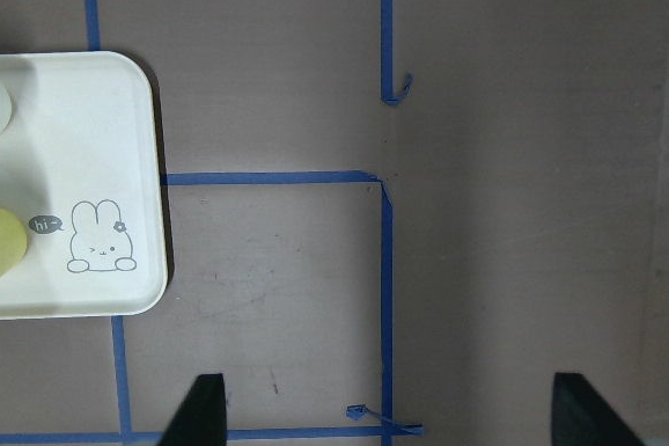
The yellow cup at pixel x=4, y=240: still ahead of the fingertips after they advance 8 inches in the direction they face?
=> yes
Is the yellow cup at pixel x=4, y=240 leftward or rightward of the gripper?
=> left
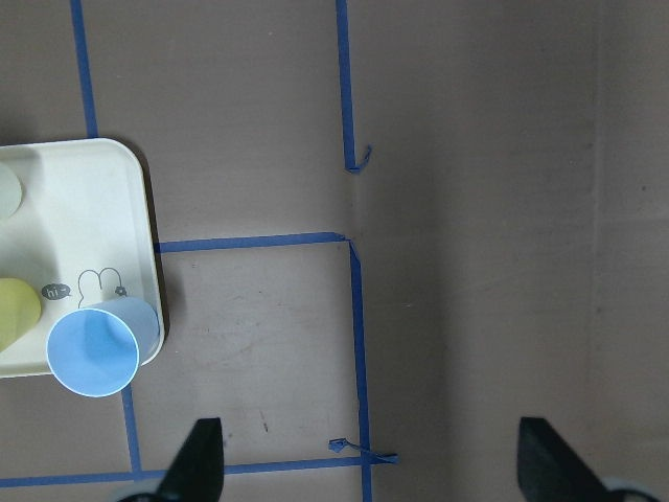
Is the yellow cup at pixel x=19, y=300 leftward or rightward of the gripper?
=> left
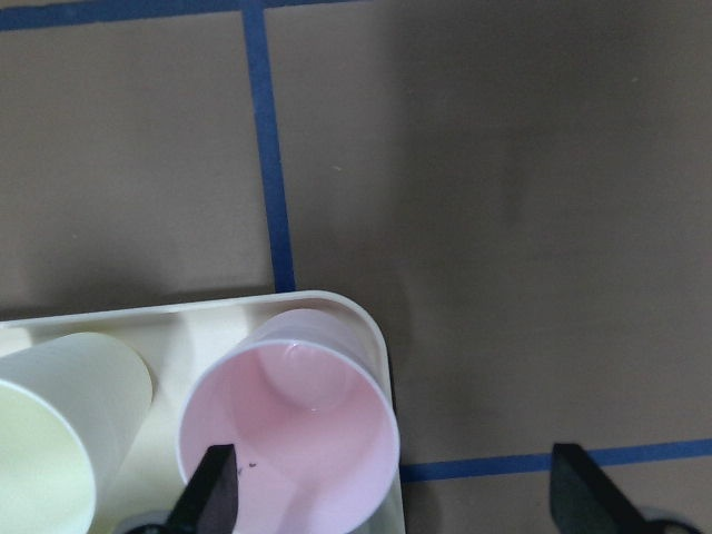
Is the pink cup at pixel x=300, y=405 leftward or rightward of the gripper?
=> left
